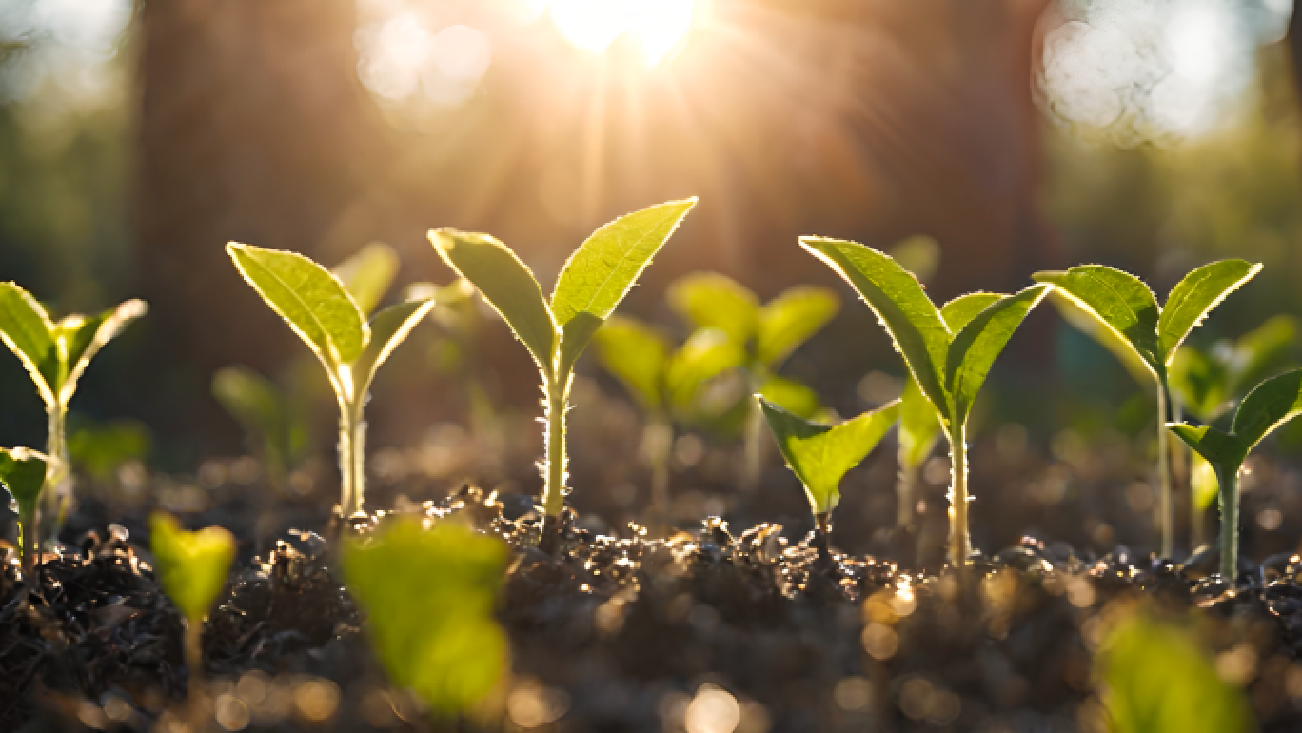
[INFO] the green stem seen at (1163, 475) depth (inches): 7
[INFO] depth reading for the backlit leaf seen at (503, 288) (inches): 6
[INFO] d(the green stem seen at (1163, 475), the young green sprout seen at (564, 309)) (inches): 4
